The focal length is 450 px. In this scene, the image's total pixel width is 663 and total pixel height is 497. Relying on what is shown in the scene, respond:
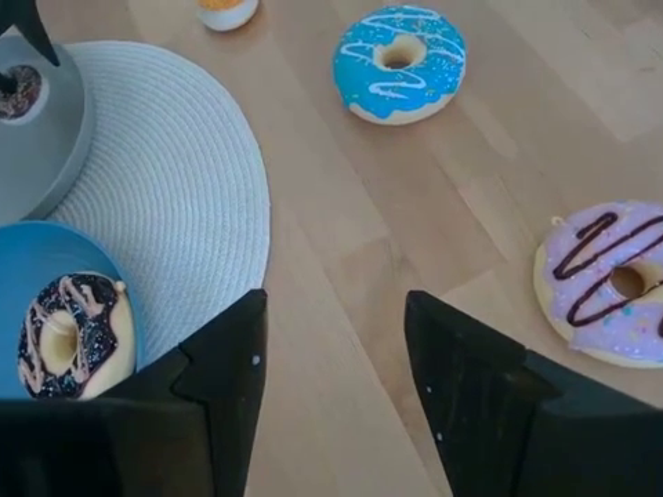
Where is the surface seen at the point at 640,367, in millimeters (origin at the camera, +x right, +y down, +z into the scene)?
(154, 60, 238)

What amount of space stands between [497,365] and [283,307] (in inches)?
8.29

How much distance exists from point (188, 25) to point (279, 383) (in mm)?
297

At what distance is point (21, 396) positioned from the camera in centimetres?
27.0

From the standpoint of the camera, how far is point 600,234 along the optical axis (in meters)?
0.232

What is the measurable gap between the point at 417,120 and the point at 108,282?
0.219 m

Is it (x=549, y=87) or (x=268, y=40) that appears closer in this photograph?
(x=549, y=87)

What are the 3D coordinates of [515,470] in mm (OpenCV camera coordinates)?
(26, 31, 65)

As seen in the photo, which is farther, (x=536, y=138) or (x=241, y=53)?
(x=241, y=53)

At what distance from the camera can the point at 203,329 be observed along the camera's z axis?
3.28 inches

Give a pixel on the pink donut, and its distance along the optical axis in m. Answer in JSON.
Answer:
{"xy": [636, 282], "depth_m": 0.229}

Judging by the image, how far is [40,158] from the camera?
33.2cm

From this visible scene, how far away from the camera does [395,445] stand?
0.241 metres

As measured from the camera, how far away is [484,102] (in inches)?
11.75

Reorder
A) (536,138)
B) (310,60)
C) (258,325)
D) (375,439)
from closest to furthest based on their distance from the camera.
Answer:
(258,325) → (375,439) → (536,138) → (310,60)

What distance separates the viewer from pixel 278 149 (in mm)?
310

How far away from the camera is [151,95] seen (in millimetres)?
341

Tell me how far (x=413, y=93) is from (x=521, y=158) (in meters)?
0.076
